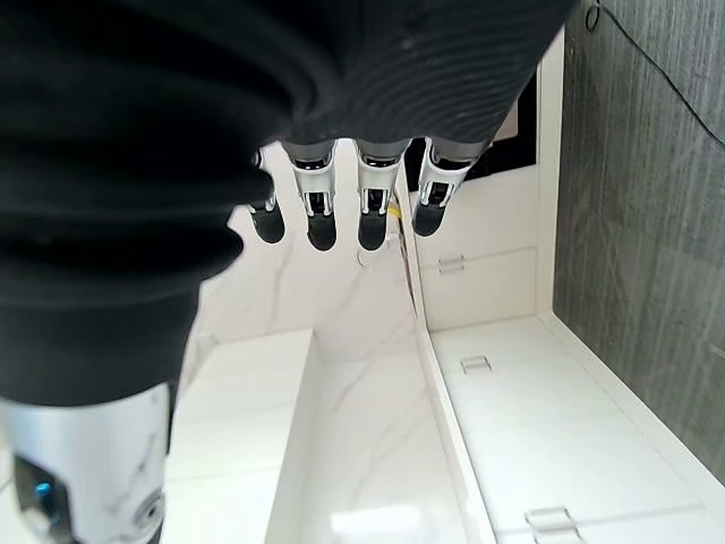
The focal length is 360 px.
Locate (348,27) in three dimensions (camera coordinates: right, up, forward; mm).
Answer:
(1, 45, 61)

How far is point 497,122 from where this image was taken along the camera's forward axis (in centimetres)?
9.8

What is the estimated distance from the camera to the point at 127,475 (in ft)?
0.232

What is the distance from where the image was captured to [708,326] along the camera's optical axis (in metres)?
1.010

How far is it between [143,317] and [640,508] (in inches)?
57.41

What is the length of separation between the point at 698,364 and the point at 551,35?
4.765 ft

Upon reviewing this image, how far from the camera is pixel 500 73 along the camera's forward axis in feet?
0.257

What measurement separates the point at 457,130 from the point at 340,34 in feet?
0.162

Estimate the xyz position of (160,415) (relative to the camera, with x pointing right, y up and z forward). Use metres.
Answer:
(-0.040, -0.027, 0.078)

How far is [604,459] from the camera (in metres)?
1.169

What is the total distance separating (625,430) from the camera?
124.6 centimetres

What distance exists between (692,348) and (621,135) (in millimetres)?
763

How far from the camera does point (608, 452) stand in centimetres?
118.6

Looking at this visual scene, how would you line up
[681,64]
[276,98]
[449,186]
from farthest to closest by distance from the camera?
[681,64] > [449,186] > [276,98]

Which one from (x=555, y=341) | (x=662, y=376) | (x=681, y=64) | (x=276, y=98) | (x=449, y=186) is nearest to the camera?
(x=276, y=98)

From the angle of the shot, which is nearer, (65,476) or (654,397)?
(65,476)

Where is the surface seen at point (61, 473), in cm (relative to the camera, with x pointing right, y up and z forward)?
(-5.0, -3.3, 6.4)

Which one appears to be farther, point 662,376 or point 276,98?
point 662,376

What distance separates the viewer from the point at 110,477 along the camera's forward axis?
68 millimetres

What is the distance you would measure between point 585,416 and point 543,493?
0.375m

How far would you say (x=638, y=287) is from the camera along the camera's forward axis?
1.303 meters

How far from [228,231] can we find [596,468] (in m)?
1.485

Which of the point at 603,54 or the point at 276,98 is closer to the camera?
the point at 276,98
